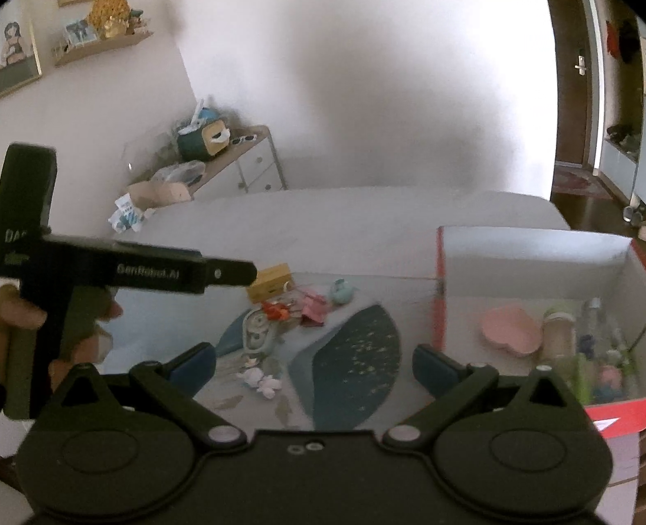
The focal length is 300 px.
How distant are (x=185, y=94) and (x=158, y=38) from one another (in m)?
0.327

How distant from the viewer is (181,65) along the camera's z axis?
1097 millimetres

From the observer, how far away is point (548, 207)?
47.1 centimetres

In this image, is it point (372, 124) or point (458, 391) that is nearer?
point (458, 391)

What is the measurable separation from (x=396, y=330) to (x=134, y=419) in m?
0.327

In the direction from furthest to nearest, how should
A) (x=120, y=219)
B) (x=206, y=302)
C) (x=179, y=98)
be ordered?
(x=179, y=98), (x=120, y=219), (x=206, y=302)

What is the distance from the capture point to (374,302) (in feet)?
1.283

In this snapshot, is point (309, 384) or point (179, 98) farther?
point (179, 98)

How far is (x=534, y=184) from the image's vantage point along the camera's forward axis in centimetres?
104.7

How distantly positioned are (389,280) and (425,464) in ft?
1.251

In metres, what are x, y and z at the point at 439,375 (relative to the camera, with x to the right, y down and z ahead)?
(0.042, 0.040, 0.099)

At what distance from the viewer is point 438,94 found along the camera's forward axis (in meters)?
0.973

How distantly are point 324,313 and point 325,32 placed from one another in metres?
1.089

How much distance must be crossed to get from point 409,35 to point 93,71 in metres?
1.138

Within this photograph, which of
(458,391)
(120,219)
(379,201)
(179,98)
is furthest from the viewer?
(179,98)

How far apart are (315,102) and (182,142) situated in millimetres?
553

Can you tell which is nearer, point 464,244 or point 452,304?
point 464,244

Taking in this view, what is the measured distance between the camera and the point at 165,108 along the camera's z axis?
3.428 ft

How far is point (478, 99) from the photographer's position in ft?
3.044

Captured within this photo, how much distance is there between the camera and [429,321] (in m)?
0.348

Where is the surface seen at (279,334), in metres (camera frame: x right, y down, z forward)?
(-0.055, 0.091, 0.379)

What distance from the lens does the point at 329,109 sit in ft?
3.745

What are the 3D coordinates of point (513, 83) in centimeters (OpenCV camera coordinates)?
(71.8, -67.7, 83.1)
